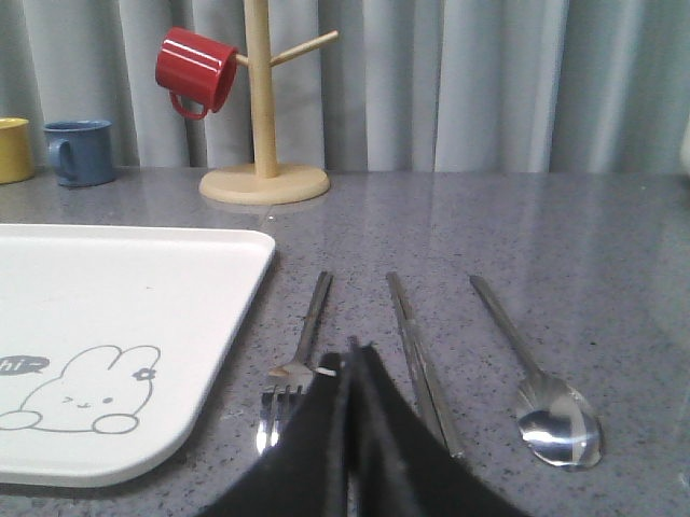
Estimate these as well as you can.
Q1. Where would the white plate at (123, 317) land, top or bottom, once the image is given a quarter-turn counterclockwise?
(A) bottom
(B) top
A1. (A) bottom

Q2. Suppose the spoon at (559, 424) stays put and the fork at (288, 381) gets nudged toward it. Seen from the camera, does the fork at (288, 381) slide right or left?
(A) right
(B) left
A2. (A) right

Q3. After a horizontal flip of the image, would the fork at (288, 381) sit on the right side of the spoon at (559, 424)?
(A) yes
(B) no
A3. (A) yes

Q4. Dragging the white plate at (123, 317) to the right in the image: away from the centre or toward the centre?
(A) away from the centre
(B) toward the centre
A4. (B) toward the centre

